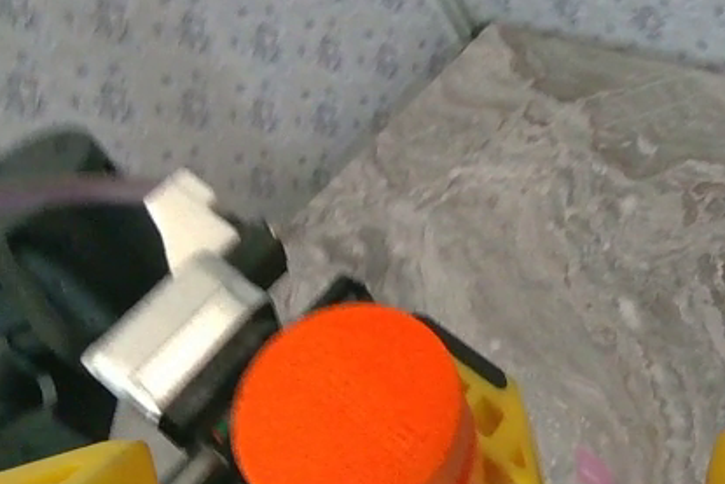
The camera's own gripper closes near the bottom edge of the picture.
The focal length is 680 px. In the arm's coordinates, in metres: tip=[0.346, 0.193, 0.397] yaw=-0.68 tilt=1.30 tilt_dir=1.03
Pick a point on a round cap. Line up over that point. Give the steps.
Round cap: pixel (348, 399)
Where the gripper would land: below the image
Offset right in the image ≈ -0.033 m
Offset up in the image ≈ 0.035 m
Image right, in the arm's axes = (cos(yaw), sin(yaw)) = (cos(-0.68), sin(-0.68)) = (0.778, -0.629)
Image up, in the arm's axes = (-sin(yaw), cos(yaw)) = (0.629, 0.778)
Move = offset right × image right + offset up × image up = -0.033 × (0.778, -0.629) + 0.035 × (0.629, 0.778) = (-0.004, 0.048) m
Goal = tip + move = (0.346, 0.193) + (-0.004, 0.048) = (0.342, 0.241) m
Distance to move = √((-0.004)² + 0.048²) = 0.048 m
Already lined up (within 0.02 m)? 0.048 ≥ 0.02, so no
